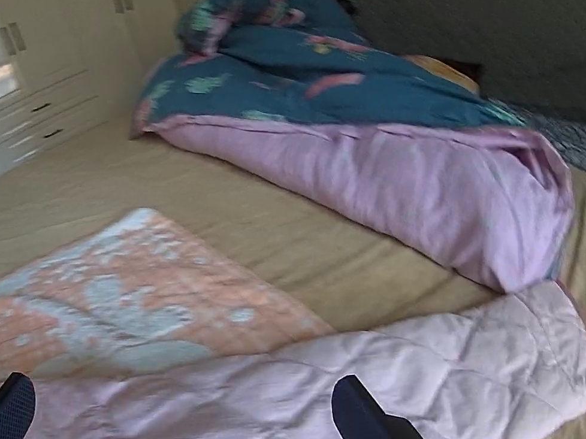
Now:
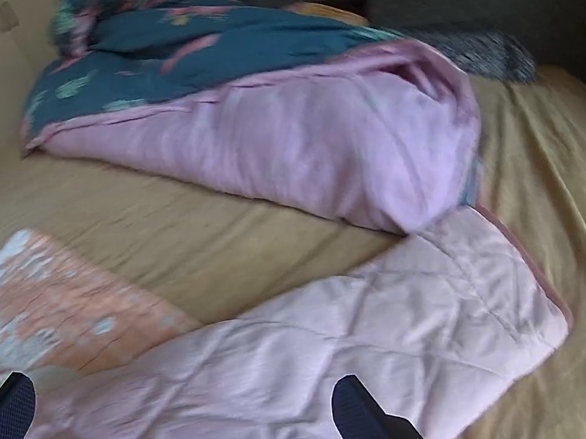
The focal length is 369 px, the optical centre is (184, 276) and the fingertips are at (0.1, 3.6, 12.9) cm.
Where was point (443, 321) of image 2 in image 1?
[527, 363]
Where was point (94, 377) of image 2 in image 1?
[241, 358]
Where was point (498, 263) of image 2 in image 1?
[568, 329]
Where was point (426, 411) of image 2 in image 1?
[509, 426]
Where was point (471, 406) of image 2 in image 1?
[538, 430]
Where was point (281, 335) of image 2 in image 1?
[413, 351]
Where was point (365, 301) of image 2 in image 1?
[473, 337]
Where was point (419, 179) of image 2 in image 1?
[523, 250]
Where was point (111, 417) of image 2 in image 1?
[269, 394]
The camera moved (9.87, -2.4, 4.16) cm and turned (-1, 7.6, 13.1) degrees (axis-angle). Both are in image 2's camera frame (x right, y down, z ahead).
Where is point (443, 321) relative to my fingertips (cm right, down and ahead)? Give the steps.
In image 1: (527, 363)
Lens distortion: too large to triangulate
Estimated depth ≈ 19.5 cm
Right of the camera ≈ 16.9 cm
Down from the camera ≈ 2.9 cm
Offset = (right, down, depth) − fingertips = (16.9, 2.9, 19.5) − (0.1, 3.6, 12.9) = (16.8, -0.7, 6.6) cm
Between the fingers? no
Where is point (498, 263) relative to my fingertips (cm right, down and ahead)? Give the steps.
In image 1: (568, 329)
Lens distortion: too large to triangulate
Estimated depth ≈ 19.5 cm
Right of the camera ≈ 22.9 cm
Down from the camera ≈ -0.9 cm
Offset = (right, down, depth) − fingertips = (22.9, -0.9, 19.5) − (0.1, 3.6, 12.9) = (22.8, -4.5, 6.6) cm
Between the fingers? no
